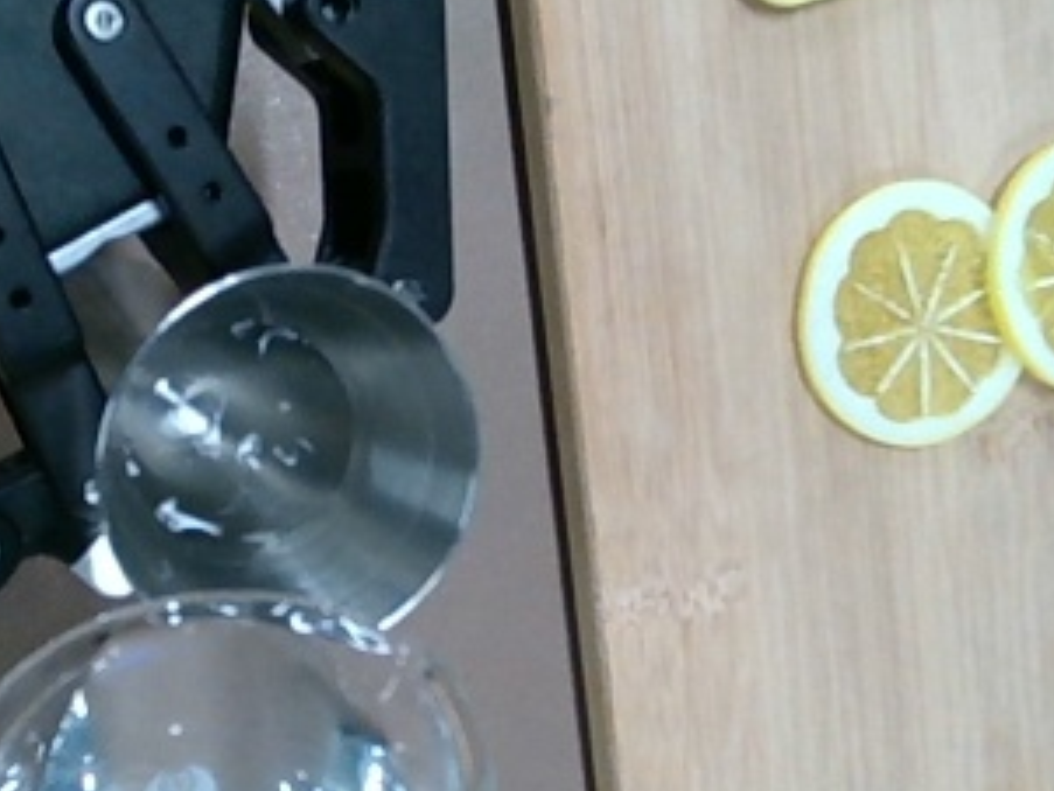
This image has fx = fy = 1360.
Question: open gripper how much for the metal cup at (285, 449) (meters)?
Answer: about 0.046 m

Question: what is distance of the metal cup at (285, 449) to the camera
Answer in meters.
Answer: about 0.175 m

